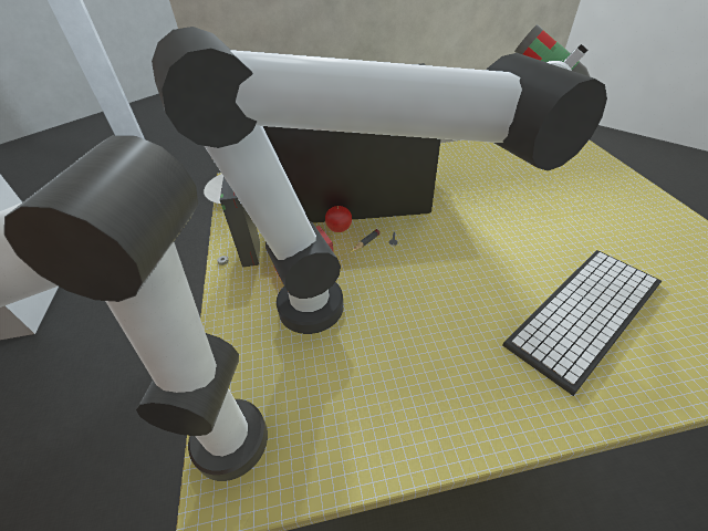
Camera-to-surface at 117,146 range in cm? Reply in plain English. It's 26.3 centimetres away.
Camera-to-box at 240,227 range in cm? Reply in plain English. It's 77.3 centimetres away.
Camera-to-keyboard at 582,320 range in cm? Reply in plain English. It's 68.8 centimetres away.
